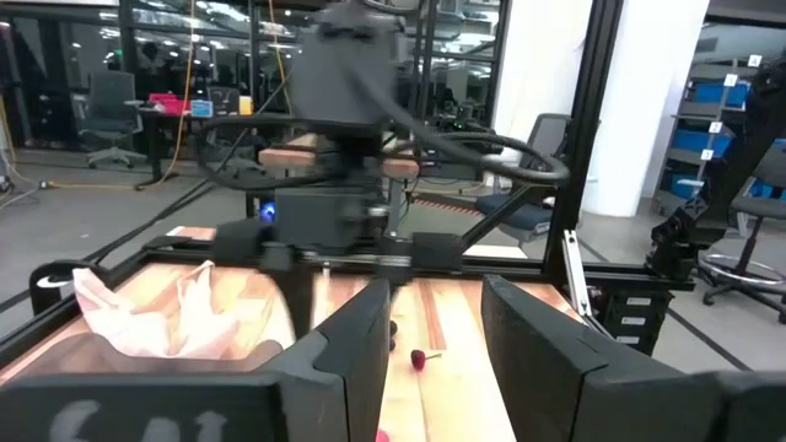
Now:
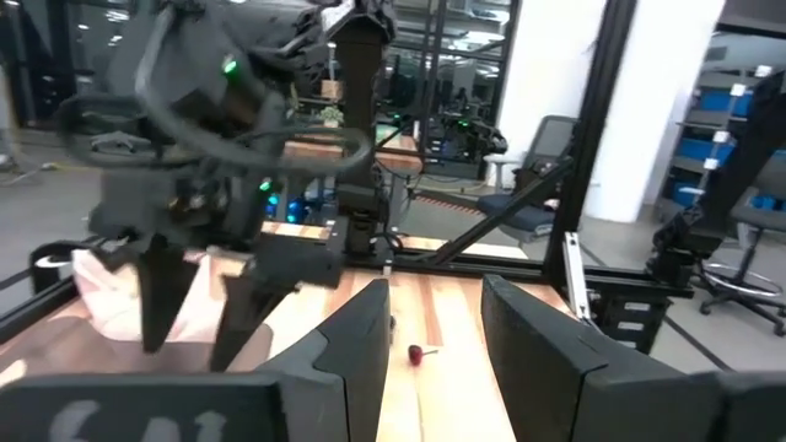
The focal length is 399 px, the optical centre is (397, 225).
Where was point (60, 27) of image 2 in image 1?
[55, 46]
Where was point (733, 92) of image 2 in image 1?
[726, 83]
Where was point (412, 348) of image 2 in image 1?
[414, 352]
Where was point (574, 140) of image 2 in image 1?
[567, 138]
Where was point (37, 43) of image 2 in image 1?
[31, 63]
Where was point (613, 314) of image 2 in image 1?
[615, 310]
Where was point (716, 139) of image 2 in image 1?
[711, 130]
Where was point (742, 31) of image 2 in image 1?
[731, 21]
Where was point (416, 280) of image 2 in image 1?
[417, 284]
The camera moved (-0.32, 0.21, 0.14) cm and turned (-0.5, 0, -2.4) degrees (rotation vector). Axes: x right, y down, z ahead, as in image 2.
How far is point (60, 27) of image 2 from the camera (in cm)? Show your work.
Same point in image 1: (55, 46)
Lens distortion: small
Without the rotation = (55, 46) rotated by (0.5, 0, 2.4) degrees = (61, 28)
Parallax in x = 61 − 60 = 1 px, too small to triangulate
Estimated depth ≈ 409.6 cm
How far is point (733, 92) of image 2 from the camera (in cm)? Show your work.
Same point in image 1: (726, 83)
Lens distortion: small
Without the rotation = (726, 83) rotated by (0.5, 0, 2.4) degrees = (733, 93)
Parallax in y = 93 − 92 = 1 px, too small to triangulate
Estimated depth ≈ 414.9 cm
